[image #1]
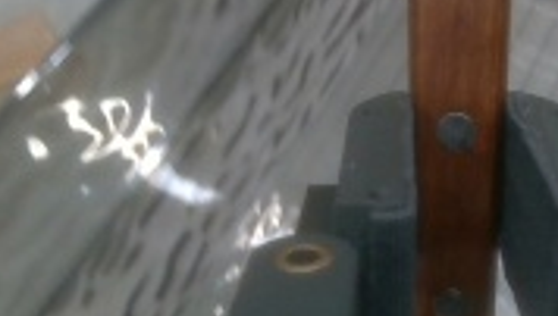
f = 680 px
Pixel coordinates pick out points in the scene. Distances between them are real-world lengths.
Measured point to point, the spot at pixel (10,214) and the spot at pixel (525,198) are 13.8 cm apart.
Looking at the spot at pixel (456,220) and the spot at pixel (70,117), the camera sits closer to the spot at pixel (456,220).
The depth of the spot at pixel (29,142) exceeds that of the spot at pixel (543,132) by 9.2 cm.
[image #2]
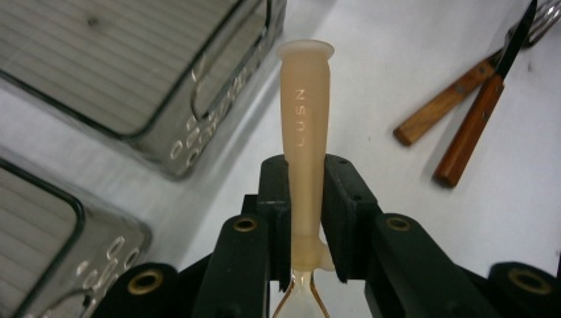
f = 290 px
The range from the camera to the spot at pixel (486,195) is 20.0 cm.
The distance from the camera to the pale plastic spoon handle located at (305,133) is 8.1 cm.
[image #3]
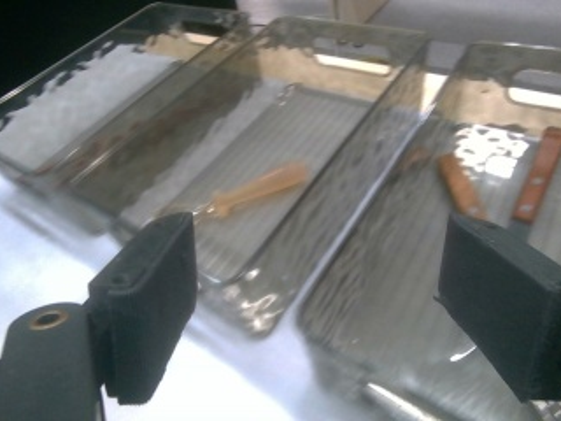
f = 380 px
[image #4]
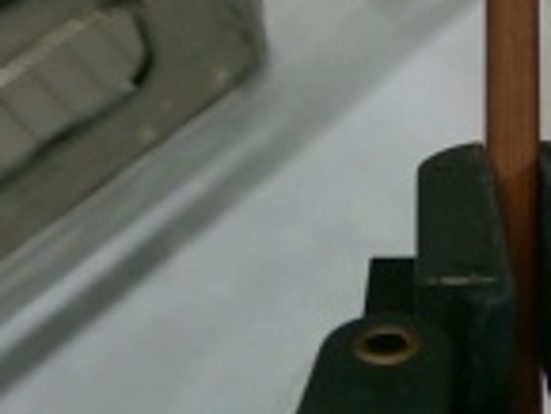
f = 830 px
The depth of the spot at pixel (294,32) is 22.7 cm.
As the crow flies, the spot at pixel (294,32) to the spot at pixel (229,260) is 6.7 cm.
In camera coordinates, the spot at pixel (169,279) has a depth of 20.2 cm.
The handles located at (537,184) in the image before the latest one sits 26.9 cm from the camera.
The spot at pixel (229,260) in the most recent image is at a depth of 20.3 cm.
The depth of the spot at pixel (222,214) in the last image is 20.8 cm.
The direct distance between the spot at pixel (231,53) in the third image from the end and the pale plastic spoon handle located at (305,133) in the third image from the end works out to 10.0 cm.
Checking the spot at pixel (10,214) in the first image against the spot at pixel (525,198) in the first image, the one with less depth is the spot at pixel (525,198) in the first image.
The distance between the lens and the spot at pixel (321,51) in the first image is 20.7 cm.
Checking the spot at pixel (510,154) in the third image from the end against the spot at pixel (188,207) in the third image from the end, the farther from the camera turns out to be the spot at pixel (510,154) in the third image from the end.
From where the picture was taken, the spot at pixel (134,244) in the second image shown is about 15.7 cm away.
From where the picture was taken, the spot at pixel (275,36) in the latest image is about 22.7 cm away.
